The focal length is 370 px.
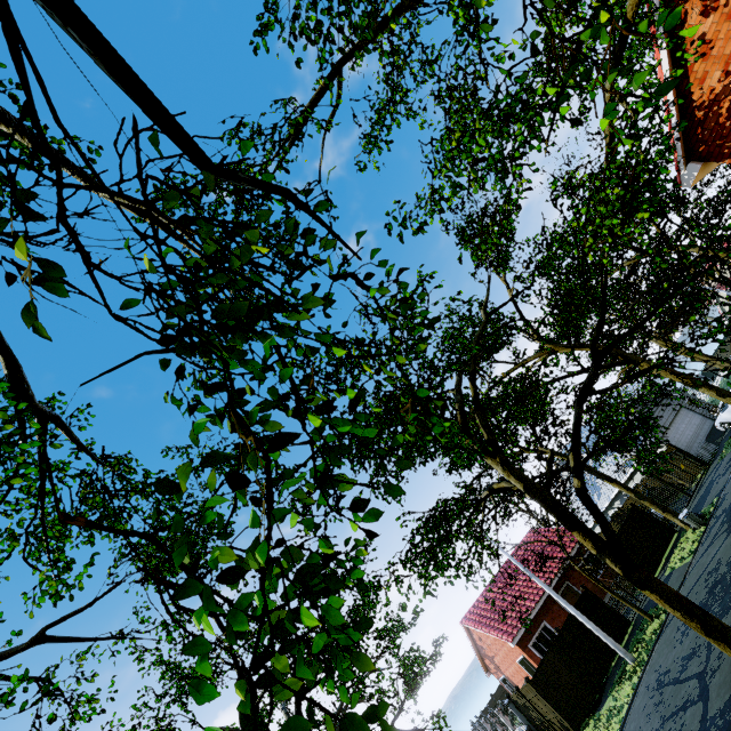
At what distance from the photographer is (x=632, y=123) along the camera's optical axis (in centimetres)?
562

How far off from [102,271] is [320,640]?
2.50 m

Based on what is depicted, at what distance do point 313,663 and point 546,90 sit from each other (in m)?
5.79

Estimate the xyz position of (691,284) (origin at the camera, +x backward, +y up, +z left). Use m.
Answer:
(-7.57, 1.67, -6.75)

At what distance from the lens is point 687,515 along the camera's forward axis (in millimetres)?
19391

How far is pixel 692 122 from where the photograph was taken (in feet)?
33.3

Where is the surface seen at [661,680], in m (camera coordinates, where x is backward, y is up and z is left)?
(-12.93, -11.13, -10.49)

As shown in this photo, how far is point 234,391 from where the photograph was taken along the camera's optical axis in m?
2.08

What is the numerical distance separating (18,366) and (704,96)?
17010 mm

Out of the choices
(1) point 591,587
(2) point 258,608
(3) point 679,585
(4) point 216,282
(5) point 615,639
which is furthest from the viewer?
(1) point 591,587

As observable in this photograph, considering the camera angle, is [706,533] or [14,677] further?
[706,533]

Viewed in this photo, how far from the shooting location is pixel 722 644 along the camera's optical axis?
743 cm

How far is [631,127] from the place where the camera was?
5766 mm

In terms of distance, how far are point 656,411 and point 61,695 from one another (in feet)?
132

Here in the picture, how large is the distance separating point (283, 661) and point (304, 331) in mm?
2107

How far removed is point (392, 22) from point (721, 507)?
82.9ft

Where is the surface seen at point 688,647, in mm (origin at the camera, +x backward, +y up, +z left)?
(-12641, -9737, -11159)

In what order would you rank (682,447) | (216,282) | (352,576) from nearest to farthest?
(216,282), (352,576), (682,447)

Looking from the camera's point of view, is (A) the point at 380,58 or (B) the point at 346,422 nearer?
(B) the point at 346,422

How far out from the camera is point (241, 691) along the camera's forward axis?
1568mm

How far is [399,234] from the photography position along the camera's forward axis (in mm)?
6223

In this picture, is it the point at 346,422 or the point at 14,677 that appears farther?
the point at 14,677

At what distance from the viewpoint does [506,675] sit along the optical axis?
27672 mm
